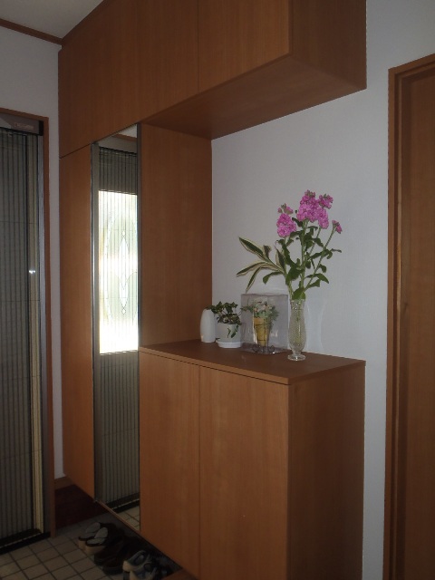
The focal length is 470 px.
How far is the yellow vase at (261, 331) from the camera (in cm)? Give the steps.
Edges: (261, 317), (261, 346)
True span ≈ 12.4 cm
Apparent span = 346 − 317 = 29 px
Distance from the camera = focal length × true span / apparent span = 470 × 12.4 / 29 = 201.0 cm
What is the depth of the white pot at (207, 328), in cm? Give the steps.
Edges: (208, 309), (207, 343)
True span ≈ 16.3 cm
Apparent span = √((208 − 207)² + (343 − 309)²) = 34 px
Distance from the camera = focal length × true span / apparent span = 470 × 16.3 / 34 = 225.3 cm
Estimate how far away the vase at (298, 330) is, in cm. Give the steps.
Edges: (297, 299), (296, 361)
True span ≈ 23.3 cm
Apparent span = √((297 − 296)² + (361 − 299)²) = 62 px
Distance from the camera = focal length × true span / apparent span = 470 × 23.3 / 62 = 176.6 cm
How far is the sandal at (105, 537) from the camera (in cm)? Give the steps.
Edges: (116, 525), (88, 554)
True span ≈ 21.6 cm
Apparent span = √((116 − 88)² + (554 − 525)²) = 40 px
Distance from the camera = focal length × true span / apparent span = 470 × 21.6 / 40 = 253.8 cm
